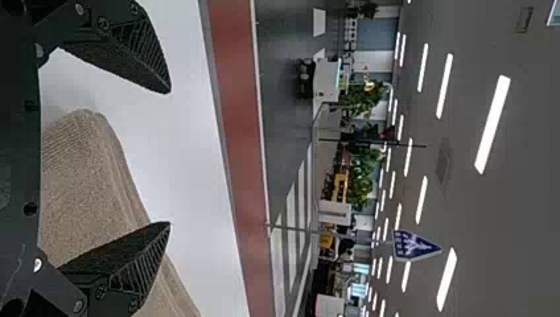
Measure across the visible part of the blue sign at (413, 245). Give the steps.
Real size ≈ 47.0 cm
Edges: (394, 245), (439, 245)
Size in the image = 439 - 394 = 45 px
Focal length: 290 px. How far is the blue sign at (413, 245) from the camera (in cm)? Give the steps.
Depth = focal length × real size / size in the image = 290 × 47.0 / 45 = 302.9 cm
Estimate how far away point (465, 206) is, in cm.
429.5
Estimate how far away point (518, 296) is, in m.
2.880
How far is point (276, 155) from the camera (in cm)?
402.8
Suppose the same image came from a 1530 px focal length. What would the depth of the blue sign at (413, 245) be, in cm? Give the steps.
Depth = focal length × real size / size in the image = 1530 × 47.0 / 45 = 1598.0 cm
